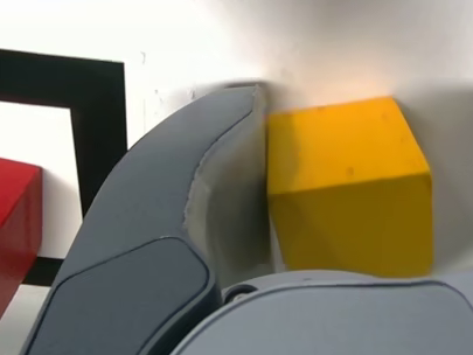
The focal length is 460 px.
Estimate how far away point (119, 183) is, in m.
0.09
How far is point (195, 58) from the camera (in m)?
0.14
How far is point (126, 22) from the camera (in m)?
0.13
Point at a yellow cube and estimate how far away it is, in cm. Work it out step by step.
Position in the image: (348, 171)
Edges: (267, 191), (430, 185)
Span in pixels = sqrt((430 - 267)^2 + (191 - 185)^2) = 163 px
True span: about 4.0 cm
Distance from the camera = focal length * true span / span in pixels = 460 * 4.0 / 163 = 11.3 cm
